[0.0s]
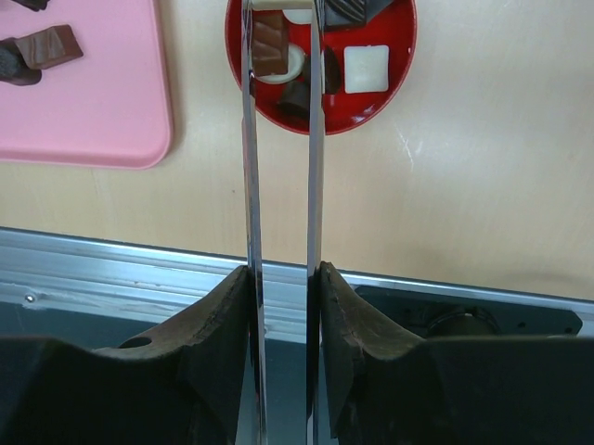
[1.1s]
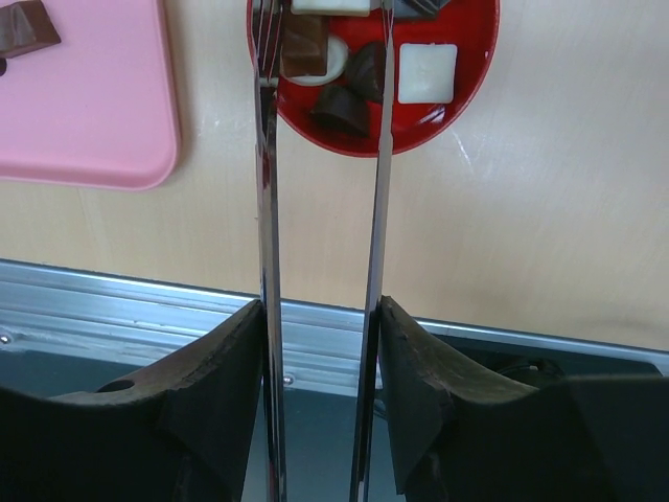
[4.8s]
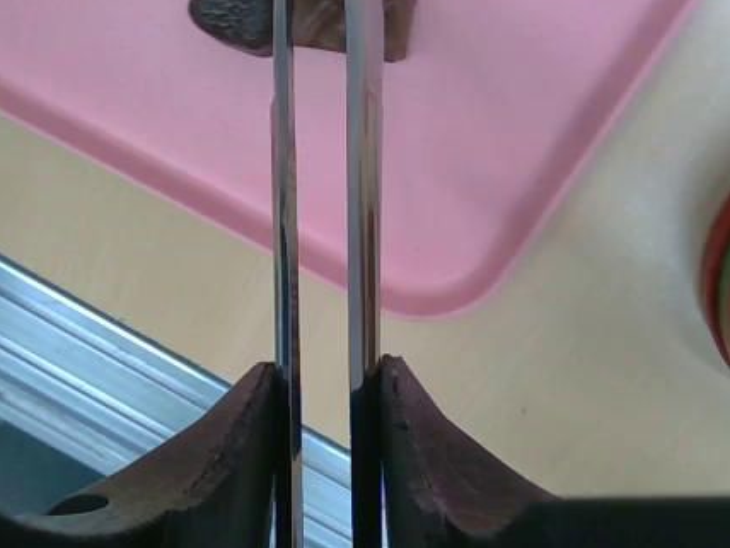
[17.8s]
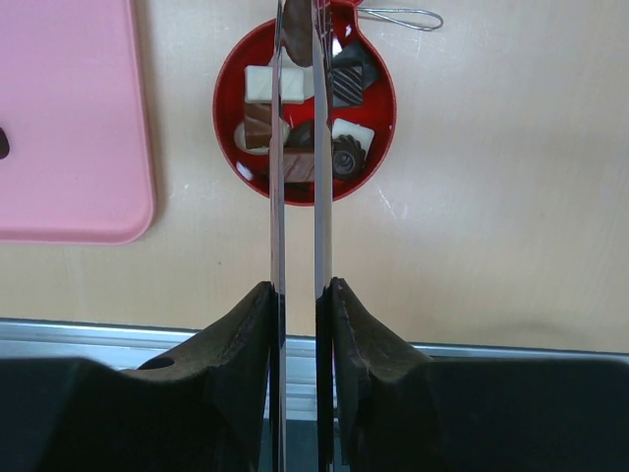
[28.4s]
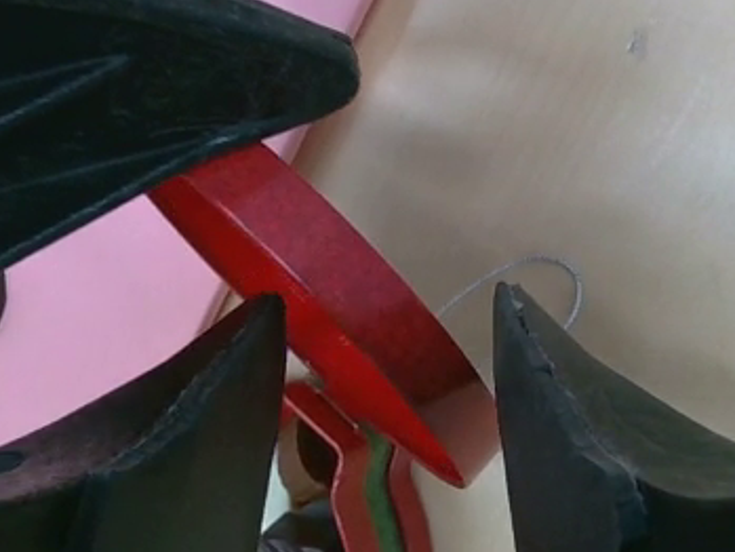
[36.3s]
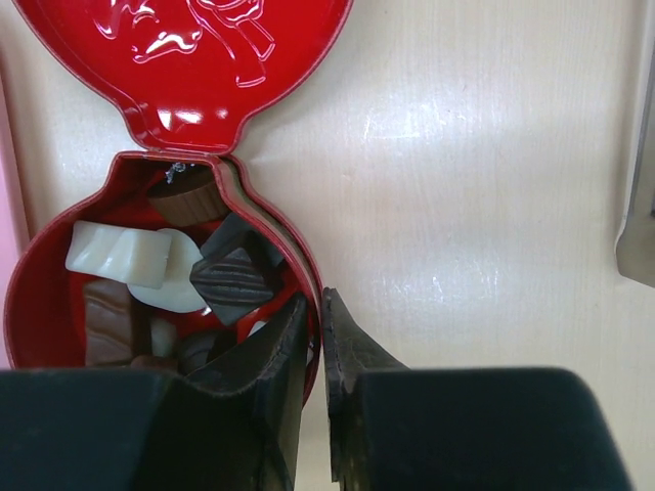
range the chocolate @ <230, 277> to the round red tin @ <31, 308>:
3 inches.
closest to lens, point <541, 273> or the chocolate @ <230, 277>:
The chocolate @ <230, 277>.
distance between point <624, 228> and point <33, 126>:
10 inches.
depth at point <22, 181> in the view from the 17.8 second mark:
11 inches.
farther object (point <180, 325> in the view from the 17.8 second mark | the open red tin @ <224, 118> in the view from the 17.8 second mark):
Point <180, 325> in the view from the 17.8 second mark.
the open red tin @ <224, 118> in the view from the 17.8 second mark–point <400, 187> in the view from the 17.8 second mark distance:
5 inches.
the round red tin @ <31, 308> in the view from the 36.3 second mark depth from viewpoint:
6 inches.
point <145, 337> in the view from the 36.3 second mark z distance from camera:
6 inches.
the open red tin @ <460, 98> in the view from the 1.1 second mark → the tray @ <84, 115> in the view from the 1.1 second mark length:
8 inches.
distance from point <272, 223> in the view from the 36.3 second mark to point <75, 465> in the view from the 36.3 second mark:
5 inches.
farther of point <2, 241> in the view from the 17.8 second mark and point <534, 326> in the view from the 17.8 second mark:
Point <534, 326> in the view from the 17.8 second mark.
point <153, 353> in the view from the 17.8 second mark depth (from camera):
13 inches.
